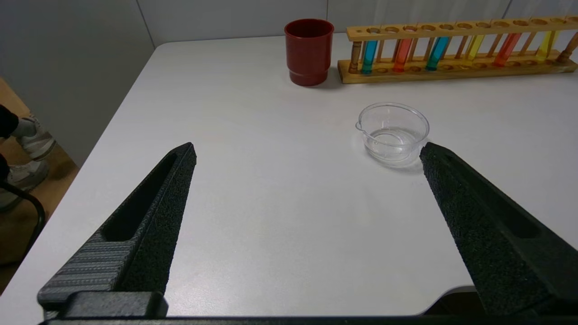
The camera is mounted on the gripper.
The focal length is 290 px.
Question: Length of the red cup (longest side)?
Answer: 116 mm

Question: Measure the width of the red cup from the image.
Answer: 74 mm

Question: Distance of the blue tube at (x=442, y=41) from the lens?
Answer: 470 mm

